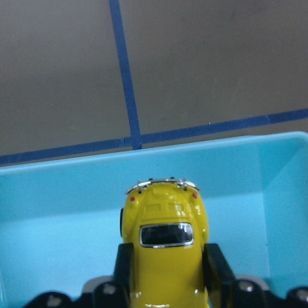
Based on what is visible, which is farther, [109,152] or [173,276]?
[109,152]

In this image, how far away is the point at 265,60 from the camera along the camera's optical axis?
296mm

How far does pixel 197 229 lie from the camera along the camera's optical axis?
0.155 m

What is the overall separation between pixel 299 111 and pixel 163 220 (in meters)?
0.219

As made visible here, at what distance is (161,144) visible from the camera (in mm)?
310

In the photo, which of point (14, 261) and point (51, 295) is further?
point (14, 261)

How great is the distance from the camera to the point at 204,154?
1.008 feet

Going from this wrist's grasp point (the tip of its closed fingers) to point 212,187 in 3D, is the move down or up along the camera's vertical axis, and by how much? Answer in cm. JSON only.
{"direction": "up", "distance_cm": 2.4}

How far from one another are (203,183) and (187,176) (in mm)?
17

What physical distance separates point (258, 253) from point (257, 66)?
19.4 centimetres

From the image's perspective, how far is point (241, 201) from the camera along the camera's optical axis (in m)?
0.312

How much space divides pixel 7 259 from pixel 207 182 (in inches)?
9.38

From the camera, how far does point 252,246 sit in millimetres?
317

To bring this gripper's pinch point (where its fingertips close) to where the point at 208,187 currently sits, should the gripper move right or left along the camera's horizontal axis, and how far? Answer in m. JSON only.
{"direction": "right", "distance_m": 0.049}

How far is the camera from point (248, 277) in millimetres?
124

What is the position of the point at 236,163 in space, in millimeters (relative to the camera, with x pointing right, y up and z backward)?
(84, -10, -307)

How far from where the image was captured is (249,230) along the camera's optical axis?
0.315m

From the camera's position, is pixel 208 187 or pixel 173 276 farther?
pixel 208 187

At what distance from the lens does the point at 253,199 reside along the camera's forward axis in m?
0.311

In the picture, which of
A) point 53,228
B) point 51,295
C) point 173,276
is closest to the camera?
point 51,295

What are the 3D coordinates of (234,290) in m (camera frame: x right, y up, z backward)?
(0.030, -0.051, -0.112)

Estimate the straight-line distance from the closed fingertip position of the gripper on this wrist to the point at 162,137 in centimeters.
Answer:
16.7

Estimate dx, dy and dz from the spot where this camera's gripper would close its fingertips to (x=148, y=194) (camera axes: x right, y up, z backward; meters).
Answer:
(-0.011, 0.037, -0.002)

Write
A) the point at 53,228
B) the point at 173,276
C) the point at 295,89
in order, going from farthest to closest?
the point at 53,228 → the point at 295,89 → the point at 173,276

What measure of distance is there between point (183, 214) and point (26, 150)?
0.738 feet

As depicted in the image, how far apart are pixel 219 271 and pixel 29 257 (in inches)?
10.53

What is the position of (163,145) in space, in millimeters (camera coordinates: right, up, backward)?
(10, 9, -310)
